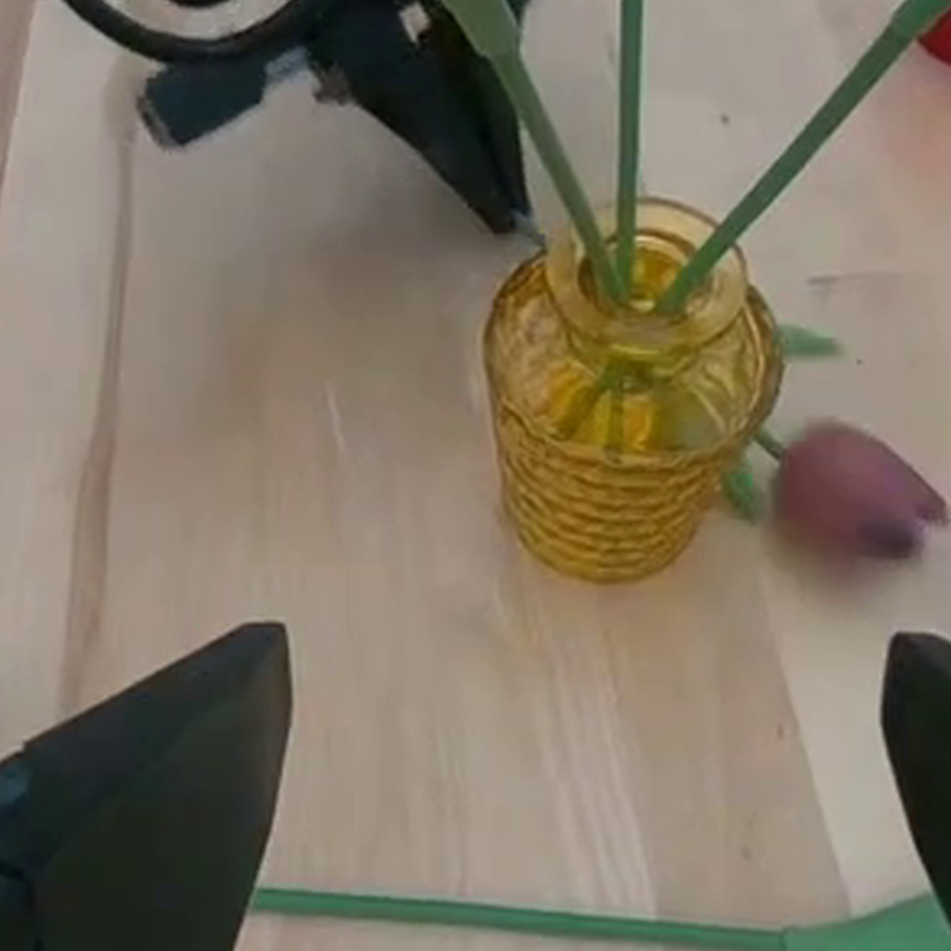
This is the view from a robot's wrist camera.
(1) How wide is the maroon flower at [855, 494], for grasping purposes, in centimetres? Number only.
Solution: 4.5
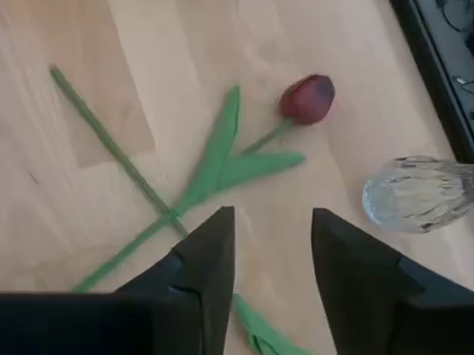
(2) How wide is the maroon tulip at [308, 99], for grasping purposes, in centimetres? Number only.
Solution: 4.6
